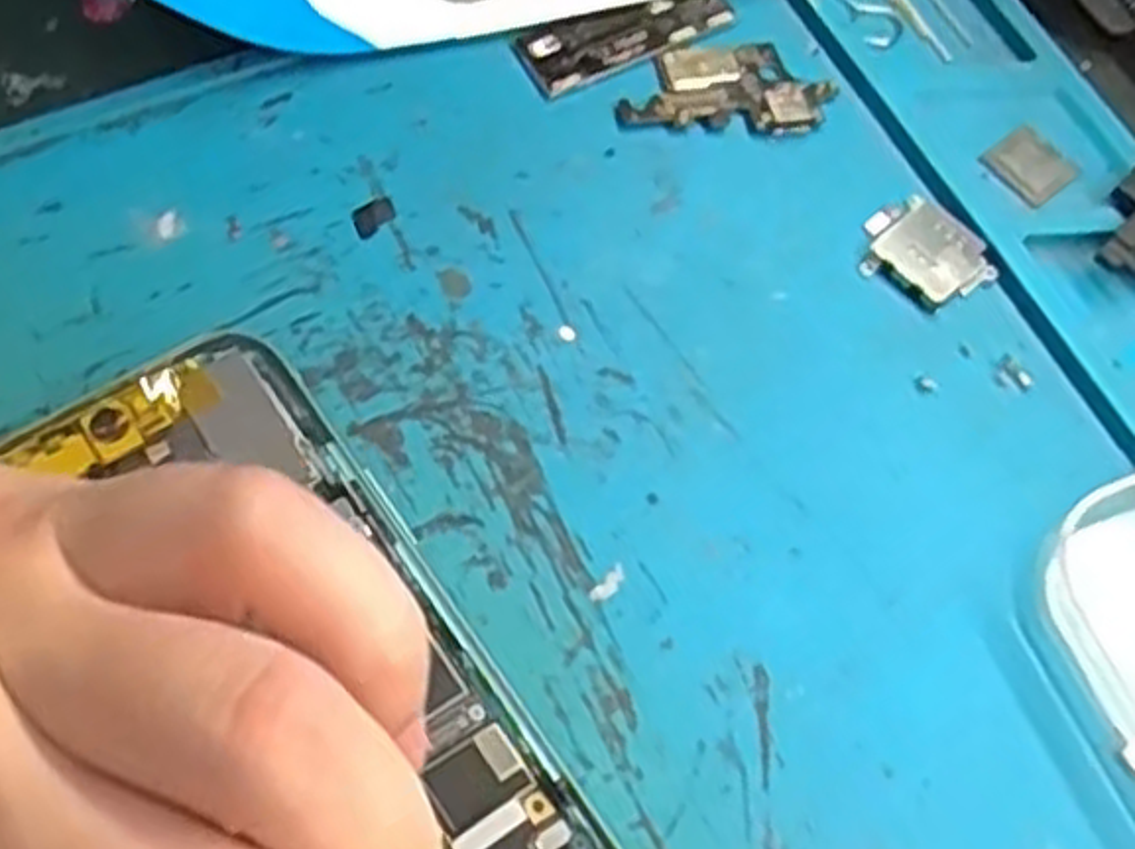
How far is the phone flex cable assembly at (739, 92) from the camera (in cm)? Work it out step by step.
Edge pixels: (616, 104), (823, 115)
Actual size ~ 4.0 cm
Apparent size = sqrt((823 - 616)**2 + (115 - 104)**2) = 207 px
Focal length ~ 1250 px
Distance = focal length * actual size / apparent size = 1250 * 4.0 / 207 = 24.2 cm
